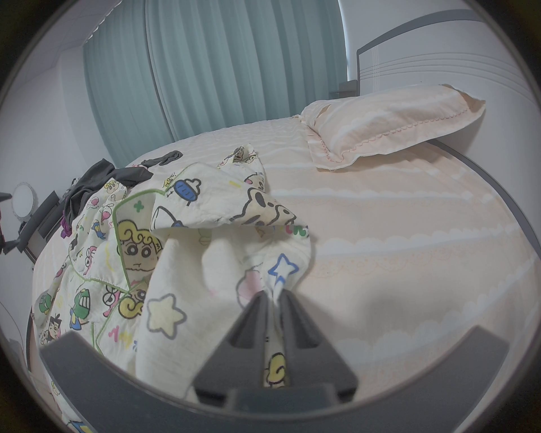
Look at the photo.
What depth would a depth sensor at the camera report for the spot at pixel (219,94)? Round it.
=> 103 cm, roughly.
What depth would a depth sensor at the camera report for the spot at pixel (387,288)? Round it.
=> 8 cm, roughly.
What depth would a depth sensor at the camera report for the spot at pixel (382,120)? Round it.
=> 18 cm, roughly.
What depth would a depth sensor at the camera report for the spot at pixel (150,116)? Round it.
=> 114 cm, roughly.
